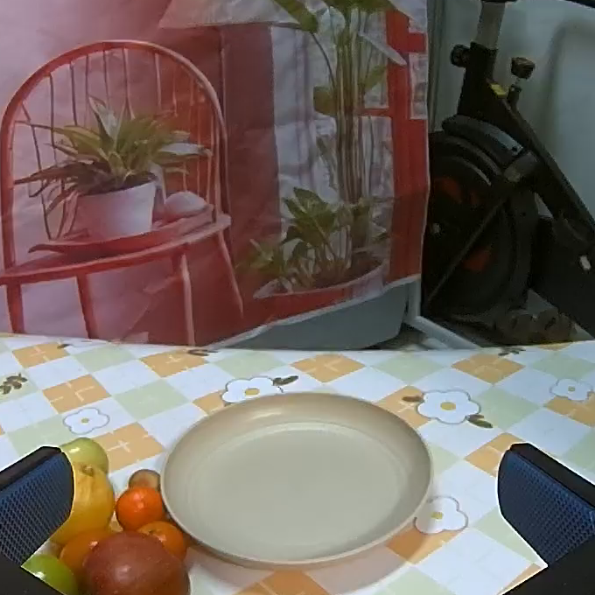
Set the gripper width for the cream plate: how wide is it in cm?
20.2 cm
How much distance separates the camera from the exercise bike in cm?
144.8 cm
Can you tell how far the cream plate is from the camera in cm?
50.2 cm
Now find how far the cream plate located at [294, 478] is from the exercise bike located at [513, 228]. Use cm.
112.2 cm
